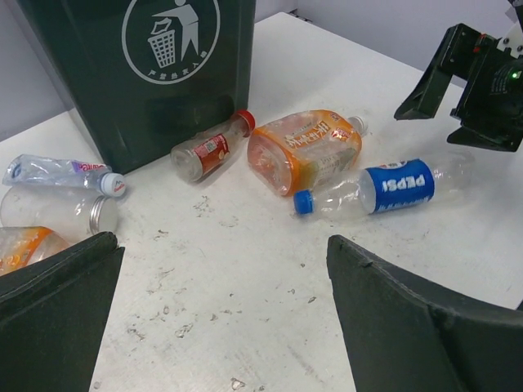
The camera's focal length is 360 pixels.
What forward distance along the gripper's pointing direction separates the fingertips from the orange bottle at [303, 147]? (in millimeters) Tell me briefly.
Close to 286 millimetres.
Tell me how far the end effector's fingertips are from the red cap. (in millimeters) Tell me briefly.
435 millimetres in a straight line.
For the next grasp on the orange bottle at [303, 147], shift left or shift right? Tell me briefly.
I'm going with right.
